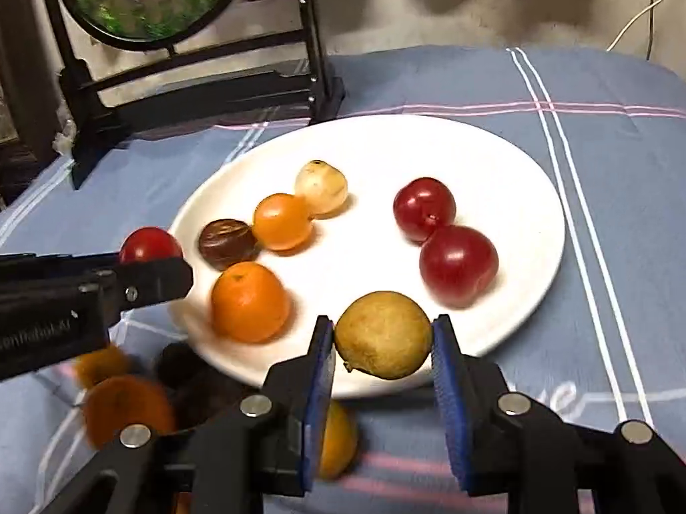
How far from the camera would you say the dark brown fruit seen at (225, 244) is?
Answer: 0.247 m.
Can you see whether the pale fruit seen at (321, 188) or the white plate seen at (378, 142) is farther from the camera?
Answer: The white plate.
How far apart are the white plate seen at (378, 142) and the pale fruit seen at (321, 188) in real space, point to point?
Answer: 0.085 m.
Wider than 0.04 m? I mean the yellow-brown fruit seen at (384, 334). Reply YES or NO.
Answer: NO.
